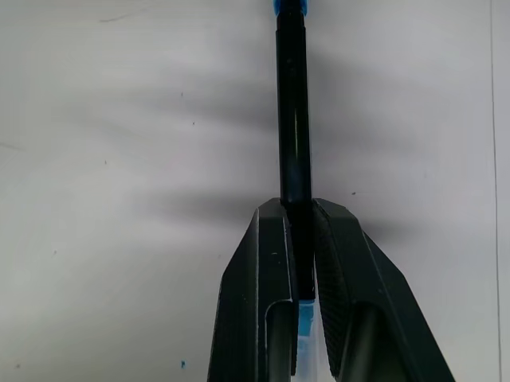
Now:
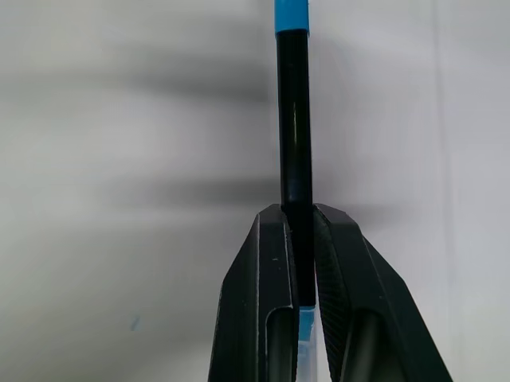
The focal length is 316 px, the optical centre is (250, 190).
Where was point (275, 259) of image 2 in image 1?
on the gripper
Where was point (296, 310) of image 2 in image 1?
on the gripper
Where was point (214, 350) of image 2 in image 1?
on the gripper
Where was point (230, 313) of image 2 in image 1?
on the gripper
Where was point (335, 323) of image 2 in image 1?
on the gripper
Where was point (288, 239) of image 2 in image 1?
on the gripper
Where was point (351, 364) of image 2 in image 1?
on the gripper
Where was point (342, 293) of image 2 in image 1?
on the gripper
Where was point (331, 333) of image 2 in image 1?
on the gripper
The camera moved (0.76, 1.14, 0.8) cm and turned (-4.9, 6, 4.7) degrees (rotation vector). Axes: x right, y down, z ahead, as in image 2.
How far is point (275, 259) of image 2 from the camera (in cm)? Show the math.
In image 1: it moves with the camera, so can't triangulate
Estimated depth ≈ 6.8 cm
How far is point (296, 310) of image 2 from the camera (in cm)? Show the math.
In image 1: it moves with the camera, so can't triangulate
Estimated depth ≈ 6.0 cm
